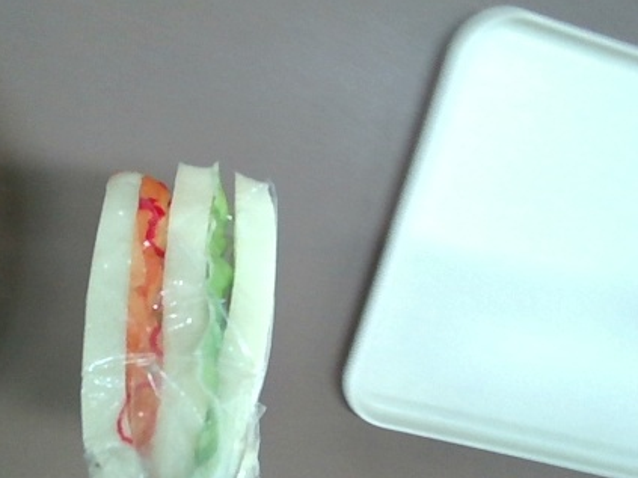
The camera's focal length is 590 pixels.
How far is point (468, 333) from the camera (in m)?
0.382
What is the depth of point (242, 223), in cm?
13.9
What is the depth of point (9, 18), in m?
0.320
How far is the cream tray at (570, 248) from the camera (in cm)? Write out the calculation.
True size ≈ 27.5 cm
Edges: (534, 460), (626, 45)
Size in the image = √((626 − 534)² + (460 − 45)²) = 425 px
Distance = focal length × true size / size in the image = 590 × 27.5 / 425 = 38.2 cm
